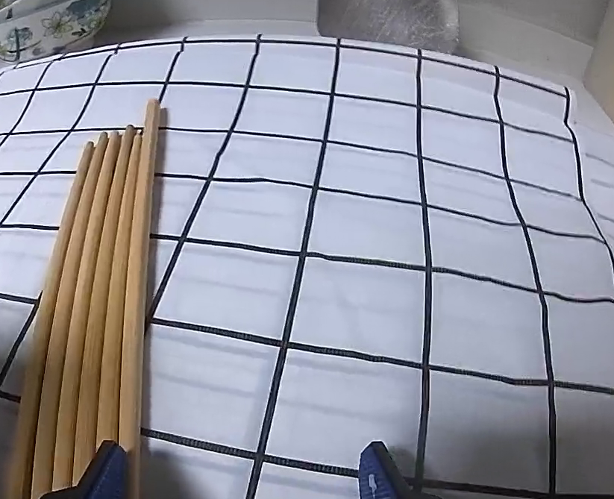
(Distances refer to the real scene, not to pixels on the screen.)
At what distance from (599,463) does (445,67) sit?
0.217 metres

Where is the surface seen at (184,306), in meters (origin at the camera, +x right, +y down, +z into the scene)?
(-0.042, 0.019, 0.154)

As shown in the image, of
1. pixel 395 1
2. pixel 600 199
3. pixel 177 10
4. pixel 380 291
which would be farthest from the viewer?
pixel 177 10

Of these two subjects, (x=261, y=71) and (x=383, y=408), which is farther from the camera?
(x=261, y=71)

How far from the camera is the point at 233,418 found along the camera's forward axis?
12.8cm

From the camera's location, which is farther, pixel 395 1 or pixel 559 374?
pixel 395 1

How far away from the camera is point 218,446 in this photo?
0.122 metres

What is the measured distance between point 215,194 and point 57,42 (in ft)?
0.703

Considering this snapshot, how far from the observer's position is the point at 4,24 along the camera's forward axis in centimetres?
24.8

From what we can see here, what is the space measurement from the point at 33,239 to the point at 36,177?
0.166 ft

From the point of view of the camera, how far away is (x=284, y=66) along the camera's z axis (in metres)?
0.253

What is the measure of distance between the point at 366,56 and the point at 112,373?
8.59 inches

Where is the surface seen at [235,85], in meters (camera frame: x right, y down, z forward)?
(-0.037, -0.094, 0.248)

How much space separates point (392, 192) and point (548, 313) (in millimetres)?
83

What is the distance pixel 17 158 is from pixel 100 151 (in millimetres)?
57

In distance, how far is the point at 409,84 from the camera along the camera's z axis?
0.813ft

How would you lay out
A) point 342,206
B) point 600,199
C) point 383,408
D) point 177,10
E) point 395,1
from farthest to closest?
point 177,10 → point 395,1 → point 600,199 → point 342,206 → point 383,408

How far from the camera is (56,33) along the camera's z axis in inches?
10.80

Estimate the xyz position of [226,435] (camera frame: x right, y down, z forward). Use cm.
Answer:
(-2.3, 5.4, 12.4)

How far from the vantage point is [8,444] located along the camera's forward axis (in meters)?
0.113

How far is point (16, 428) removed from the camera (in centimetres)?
11.4

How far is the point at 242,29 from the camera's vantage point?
34.8 centimetres

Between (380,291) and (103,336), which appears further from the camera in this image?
(380,291)
